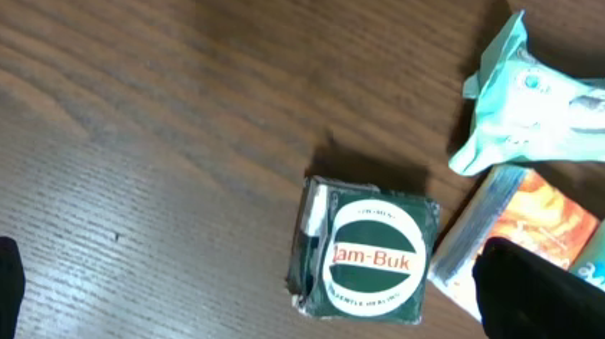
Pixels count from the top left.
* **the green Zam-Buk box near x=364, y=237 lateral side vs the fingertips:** right
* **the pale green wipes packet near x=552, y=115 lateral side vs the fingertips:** right
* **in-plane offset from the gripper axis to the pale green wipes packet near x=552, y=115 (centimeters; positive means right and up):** 14, -3
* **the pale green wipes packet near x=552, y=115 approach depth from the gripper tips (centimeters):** 12
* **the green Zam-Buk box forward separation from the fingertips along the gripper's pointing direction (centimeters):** 10
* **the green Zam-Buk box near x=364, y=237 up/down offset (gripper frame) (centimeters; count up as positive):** -8
